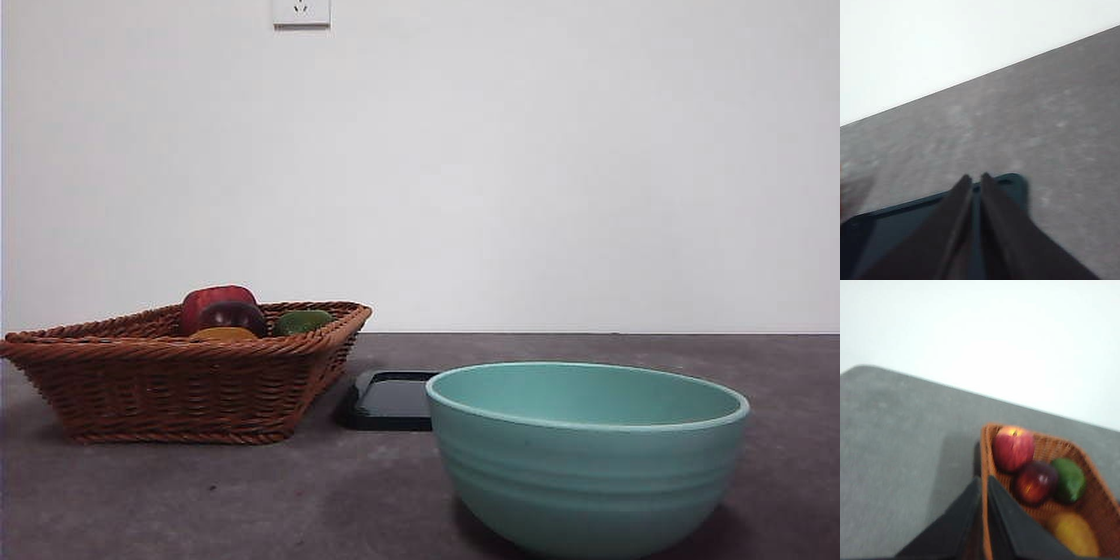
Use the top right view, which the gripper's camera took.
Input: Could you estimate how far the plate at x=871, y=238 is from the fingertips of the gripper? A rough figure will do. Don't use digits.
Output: thirty-eight centimetres
